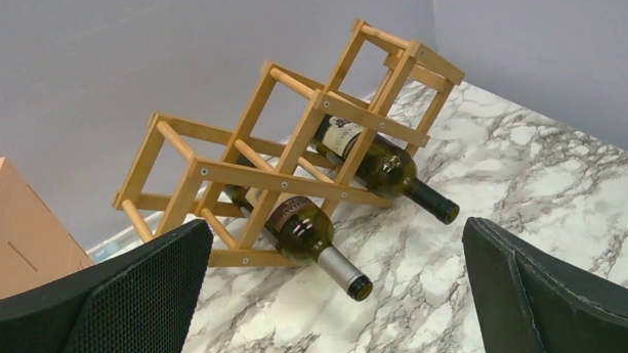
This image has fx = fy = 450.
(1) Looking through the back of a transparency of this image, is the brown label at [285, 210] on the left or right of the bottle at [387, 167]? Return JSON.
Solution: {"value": "right"}
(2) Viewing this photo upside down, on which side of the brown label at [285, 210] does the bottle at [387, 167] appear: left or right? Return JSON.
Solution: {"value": "left"}
